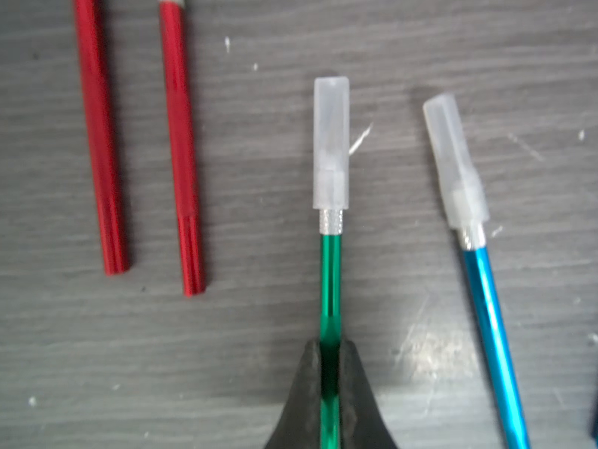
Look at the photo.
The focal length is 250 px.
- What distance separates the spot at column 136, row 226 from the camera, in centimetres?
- 9.9 cm, roughly.
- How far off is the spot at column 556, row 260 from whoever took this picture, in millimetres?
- 80 mm from the camera.
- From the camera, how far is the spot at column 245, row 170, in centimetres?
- The camera is 9.2 cm from the spot at column 245, row 170.
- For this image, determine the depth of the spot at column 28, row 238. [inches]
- Maybe 4.2 in.
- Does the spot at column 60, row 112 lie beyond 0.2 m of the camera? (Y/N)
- N
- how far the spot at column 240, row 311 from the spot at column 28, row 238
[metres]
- It comes to 0.083 m.
